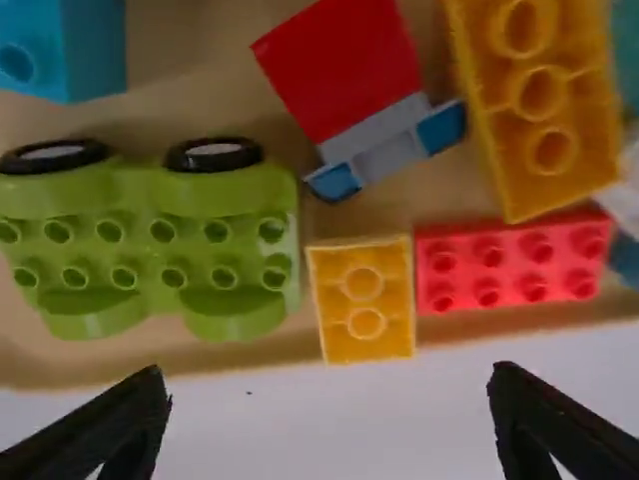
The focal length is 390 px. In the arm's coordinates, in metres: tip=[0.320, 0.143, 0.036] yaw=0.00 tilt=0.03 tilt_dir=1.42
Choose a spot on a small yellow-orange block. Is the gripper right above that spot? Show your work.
Small yellow-orange block: pixel (361, 301)
Spot straight below the gripper: (329, 302)
Offset right in the picture ≈ 0.011 m
Offset up in the picture ≈ 0.001 m
Picture right, in the arm's axes = (cos(yaw), sin(yaw)) = (cos(0.00), sin(0.00)) = (1.000, 0.000)
Picture up, in the arm's axes = (-sin(yaw), cos(yaw)) = (0.000, 1.000)
Move = offset right · picture right + offset up · picture up = 0.011 · (1.000, 0.000) + 0.001 · (0.000, 1.000) = (0.011, 0.001) m
New position = tip + move = (0.320, 0.143) + (0.011, 0.001) = (0.331, 0.144) m
Distance to move = √(0.011² + 0.001²) = 0.011 m
Lined up (within 0.02 m)? 0.011 < 0.02, so yes
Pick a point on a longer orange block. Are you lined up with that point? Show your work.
Longer orange block: pixel (539, 95)
Spot straight below the gripper: (329, 302)
Offset right in the picture ≈ 0.055 m
Offset up in the picture ≈ 0.064 m
Picture right, in the arm's axes = (cos(yaw), sin(yaw)) = (cos(0.00), sin(0.00)) = (1.000, 0.000)
Picture up, in the arm's axes = (-sin(yaw), cos(yaw)) = (0.000, 1.000)
Move = offset right · picture right + offset up · picture up = 0.055 · (1.000, 0.000) + 0.064 · (0.000, 1.000) = (0.055, 0.064) m
New position = tip + move = (0.320, 0.143) + (0.055, 0.064) = (0.375, 0.207) m
Distance to move = √(0.055² + 0.064²) = 0.084 m
Lined up (within 0.02 m)? 0.084 ≥ 0.02, so no
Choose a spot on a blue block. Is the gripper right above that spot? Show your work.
Blue block: pixel (70, 51)
Spot straight below the gripper: (329, 302)
Offset right in the picture ≈ -0.060 m
Offset up in the picture ≈ 0.075 m
Picture right, in the arm's axes = (cos(yaw), sin(yaw)) = (cos(0.00), sin(0.00)) = (1.000, 0.000)
Picture up, in the arm's axes = (-sin(yaw), cos(yaw)) = (0.000, 1.000)
Move = offset right · picture right + offset up · picture up = -0.060 · (1.000, 0.000) + 0.075 · (0.000, 1.000) = (-0.060, 0.075) m
New position = tip + move = (0.320, 0.143) + (-0.060, 0.075) = (0.260, 0.218) m
Distance to move = √((-0.060)² + 0.075²) = 0.096 m
Lined up (within 0.02 m)? 0.096 ≥ 0.02, so no
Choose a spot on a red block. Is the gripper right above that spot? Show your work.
Red block: pixel (511, 262)
Spot straight below the gripper: (329, 302)
Offset right in the picture ≈ 0.063 m
Offset up in the picture ≈ 0.010 m
Picture right, in the arm's axes = (cos(yaw), sin(yaw)) = (cos(0.00), sin(0.00)) = (1.000, 0.000)
Picture up, in the arm's axes = (-sin(yaw), cos(yaw)) = (0.000, 1.000)
Move = offset right · picture right + offset up · picture up = 0.063 · (1.000, 0.000) + 0.010 · (0.000, 1.000) = (0.063, 0.010) m
New position = tip + move = (0.320, 0.143) + (0.063, 0.010) = (0.383, 0.153) m
Distance to move = √(0.063² + 0.010²) = 0.064 m
Lined up (within 0.02 m)? 0.064 ≥ 0.02, so no
